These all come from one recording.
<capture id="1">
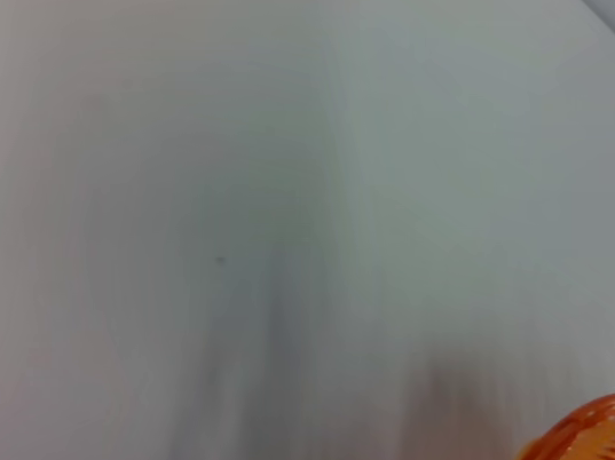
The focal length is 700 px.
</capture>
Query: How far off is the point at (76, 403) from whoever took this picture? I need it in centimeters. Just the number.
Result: 14.8
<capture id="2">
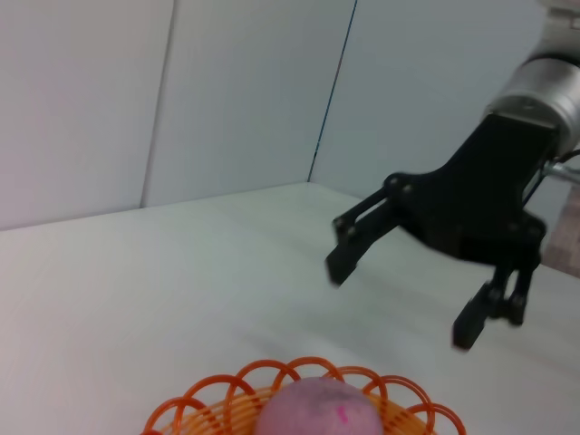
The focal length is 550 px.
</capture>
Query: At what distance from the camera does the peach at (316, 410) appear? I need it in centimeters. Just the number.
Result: 25.1
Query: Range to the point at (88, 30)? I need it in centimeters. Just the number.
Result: 45.9
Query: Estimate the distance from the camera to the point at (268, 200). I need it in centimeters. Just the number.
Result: 73.7
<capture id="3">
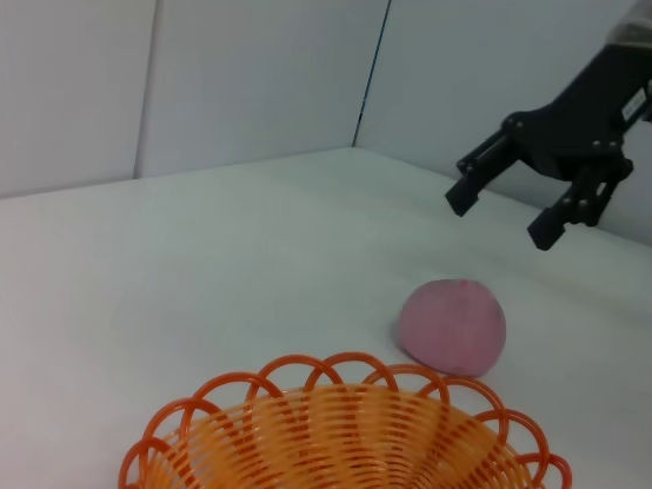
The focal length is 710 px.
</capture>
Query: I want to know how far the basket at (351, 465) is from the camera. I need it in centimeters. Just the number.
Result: 29.4
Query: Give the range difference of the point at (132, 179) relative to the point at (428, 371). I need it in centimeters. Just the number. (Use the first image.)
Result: -6.1
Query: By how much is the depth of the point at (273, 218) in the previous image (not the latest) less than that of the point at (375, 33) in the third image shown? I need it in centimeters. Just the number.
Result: 15.2
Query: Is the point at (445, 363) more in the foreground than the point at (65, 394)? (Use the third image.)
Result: no
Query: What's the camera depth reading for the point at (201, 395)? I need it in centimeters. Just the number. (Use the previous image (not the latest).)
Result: 32.3
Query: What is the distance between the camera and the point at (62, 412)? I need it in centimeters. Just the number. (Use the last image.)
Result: 30.0
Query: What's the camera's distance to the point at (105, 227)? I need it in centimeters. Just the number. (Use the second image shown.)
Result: 52.4
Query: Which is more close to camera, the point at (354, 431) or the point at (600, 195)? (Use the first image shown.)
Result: point at (354, 431)
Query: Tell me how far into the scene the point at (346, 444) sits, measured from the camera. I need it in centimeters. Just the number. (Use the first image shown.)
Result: 19.9
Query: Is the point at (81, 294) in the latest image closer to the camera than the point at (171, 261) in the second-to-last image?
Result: yes
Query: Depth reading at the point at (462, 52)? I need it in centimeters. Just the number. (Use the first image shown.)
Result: 31.6
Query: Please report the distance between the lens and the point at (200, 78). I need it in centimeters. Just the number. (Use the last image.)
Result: 60.8
